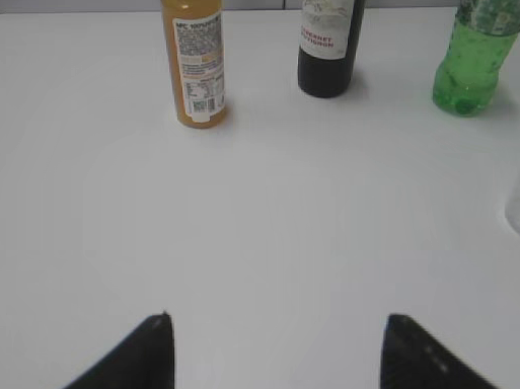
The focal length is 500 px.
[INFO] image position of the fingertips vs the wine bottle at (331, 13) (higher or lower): lower
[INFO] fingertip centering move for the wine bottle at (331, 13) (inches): right by 2.1 / up by 3.5
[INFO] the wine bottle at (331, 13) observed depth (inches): 18.2
